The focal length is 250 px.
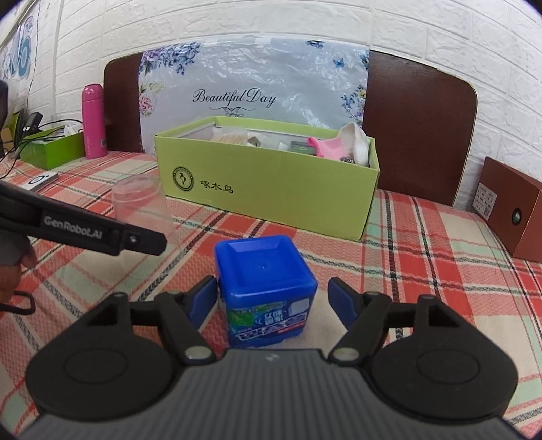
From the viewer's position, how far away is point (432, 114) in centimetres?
33.9

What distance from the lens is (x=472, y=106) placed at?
30.4 centimetres

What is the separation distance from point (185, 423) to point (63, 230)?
0.346 ft

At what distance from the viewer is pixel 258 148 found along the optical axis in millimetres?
256

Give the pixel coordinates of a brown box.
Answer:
(512,206)

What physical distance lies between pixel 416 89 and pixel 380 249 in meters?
0.286

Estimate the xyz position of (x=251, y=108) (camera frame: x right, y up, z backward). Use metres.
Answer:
(-0.036, 0.204, -0.431)

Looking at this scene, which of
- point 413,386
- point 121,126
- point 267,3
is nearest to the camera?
point 413,386

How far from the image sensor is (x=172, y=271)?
21.0cm

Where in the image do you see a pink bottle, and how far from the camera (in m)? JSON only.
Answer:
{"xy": [93, 122], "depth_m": 0.482}

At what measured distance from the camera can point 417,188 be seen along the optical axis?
40.1cm

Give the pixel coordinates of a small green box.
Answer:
[51, 149]

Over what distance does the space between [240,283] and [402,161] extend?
390mm

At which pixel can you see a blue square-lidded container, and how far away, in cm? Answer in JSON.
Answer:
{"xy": [266, 288], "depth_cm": 11.7}

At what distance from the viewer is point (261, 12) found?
35.7cm

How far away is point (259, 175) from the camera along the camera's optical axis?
27.2cm

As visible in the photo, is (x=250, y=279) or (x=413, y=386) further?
(x=250, y=279)

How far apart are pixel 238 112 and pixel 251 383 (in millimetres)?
465

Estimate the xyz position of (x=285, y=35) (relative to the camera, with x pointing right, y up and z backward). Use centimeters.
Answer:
(2.5, 33.6, -37.1)

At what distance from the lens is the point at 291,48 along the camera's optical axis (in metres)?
0.361

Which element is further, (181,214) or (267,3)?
(267,3)
